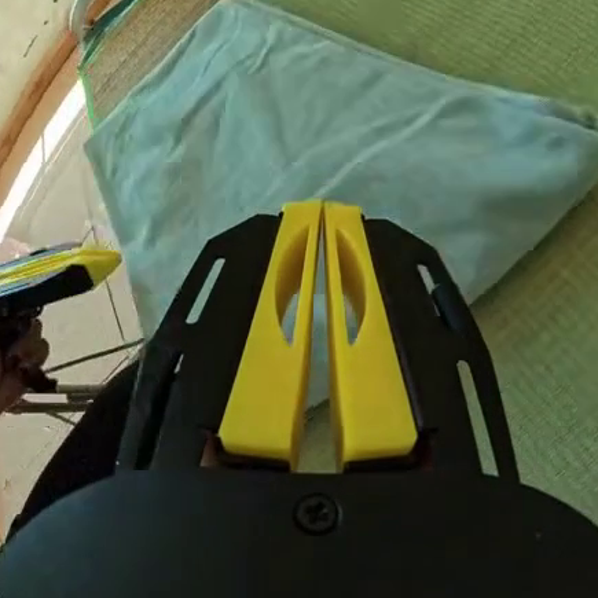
### ok so the spot at x=39, y=0 and the spot at x=216, y=114, which one is further away from the camera in this shot
Reply in plain English.
The spot at x=39, y=0, I'd say.

### What's the z-distance of the spot at x=28, y=184 from the camera? Reply in plain English.
Approximately 2.143m.

### Based on this photo, what's the distance between the spot at x=216, y=114 and the spot at x=246, y=65? Reply in plain English.
Close to 0.055m.

### Please compute the straight-line distance between the spot at x=550, y=81 and the spot at x=39, y=0. Reply in plain English.
Best guess: 3.005m.

### Is the spot at x=74, y=227 or is the spot at x=550, y=81 the farther one from the camera? Reply in plain English.
That's the spot at x=74, y=227.

